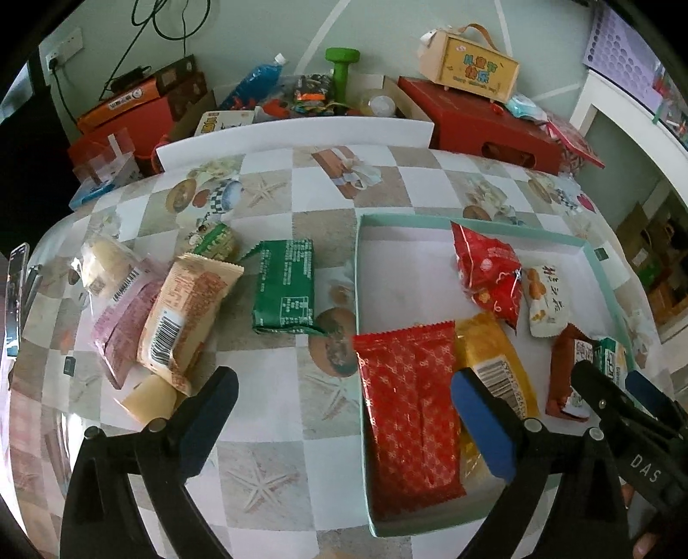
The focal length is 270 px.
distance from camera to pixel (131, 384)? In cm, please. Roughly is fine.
16
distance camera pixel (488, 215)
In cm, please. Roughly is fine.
26
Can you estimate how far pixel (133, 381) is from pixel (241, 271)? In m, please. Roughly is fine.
0.13
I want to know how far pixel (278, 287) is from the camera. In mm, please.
180
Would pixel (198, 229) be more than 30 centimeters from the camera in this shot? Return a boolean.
False
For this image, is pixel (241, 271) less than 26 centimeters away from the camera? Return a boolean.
True
